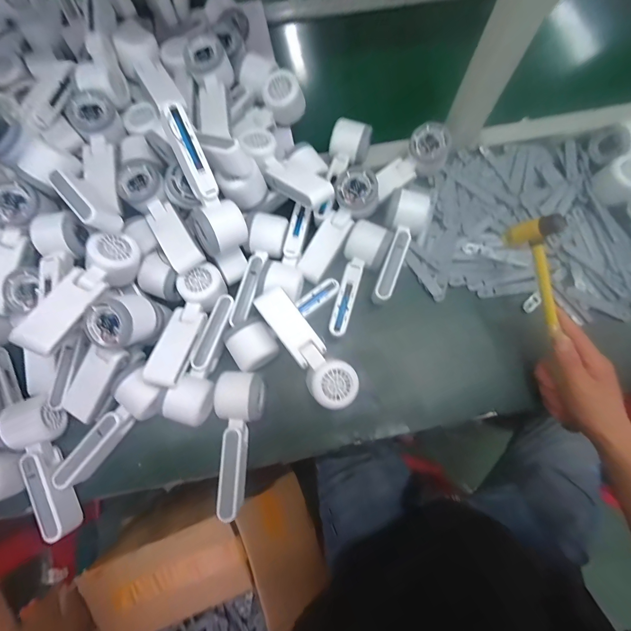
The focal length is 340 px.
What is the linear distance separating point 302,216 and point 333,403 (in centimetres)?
26.0

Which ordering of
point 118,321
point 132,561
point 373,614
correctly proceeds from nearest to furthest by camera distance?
point 118,321 < point 373,614 < point 132,561

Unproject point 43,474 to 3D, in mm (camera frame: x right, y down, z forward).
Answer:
(-322, 189, 398)

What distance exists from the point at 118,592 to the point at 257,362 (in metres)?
0.531

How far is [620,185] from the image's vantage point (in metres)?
0.488

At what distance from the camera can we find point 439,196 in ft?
1.659

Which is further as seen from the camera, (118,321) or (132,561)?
(132,561)

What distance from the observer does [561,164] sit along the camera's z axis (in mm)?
525

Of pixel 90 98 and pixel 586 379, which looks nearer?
pixel 586 379

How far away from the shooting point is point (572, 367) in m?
0.390

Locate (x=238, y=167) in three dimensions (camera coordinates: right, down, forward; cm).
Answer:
(-9.4, -18.0, 41.0)

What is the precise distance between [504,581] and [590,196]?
1.927 feet

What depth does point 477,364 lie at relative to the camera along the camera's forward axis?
466mm

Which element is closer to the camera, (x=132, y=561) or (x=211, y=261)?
(x=211, y=261)

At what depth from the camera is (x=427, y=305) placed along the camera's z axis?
19.06 inches

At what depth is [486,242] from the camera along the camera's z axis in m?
0.492

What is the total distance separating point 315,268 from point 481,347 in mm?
259

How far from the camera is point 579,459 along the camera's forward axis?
1.967 ft

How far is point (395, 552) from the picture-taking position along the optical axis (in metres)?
0.552

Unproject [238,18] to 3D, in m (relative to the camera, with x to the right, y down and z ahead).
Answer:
(-0.126, -0.487, 0.551)

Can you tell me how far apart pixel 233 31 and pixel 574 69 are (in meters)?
1.405

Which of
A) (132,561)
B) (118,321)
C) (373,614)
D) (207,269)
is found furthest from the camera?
(132,561)

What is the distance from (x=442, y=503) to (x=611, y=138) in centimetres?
63.5
